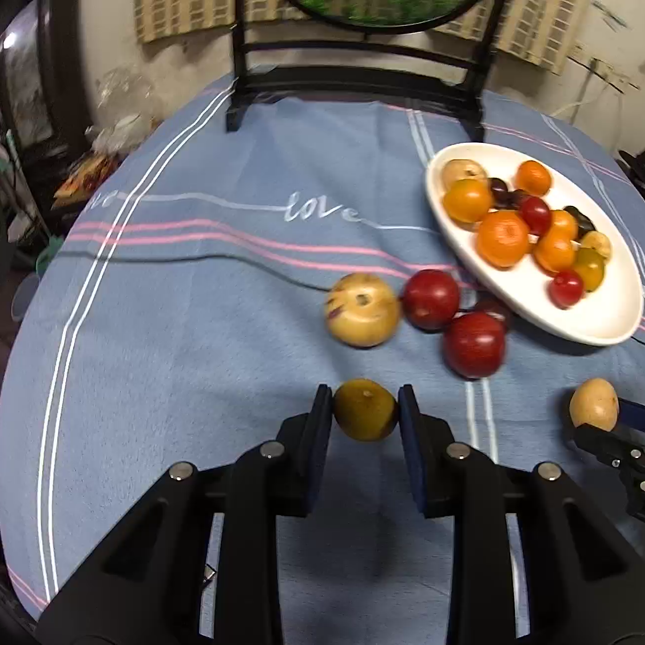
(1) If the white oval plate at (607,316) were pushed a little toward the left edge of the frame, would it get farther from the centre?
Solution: no
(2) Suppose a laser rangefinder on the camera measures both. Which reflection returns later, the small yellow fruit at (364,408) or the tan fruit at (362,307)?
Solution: the tan fruit
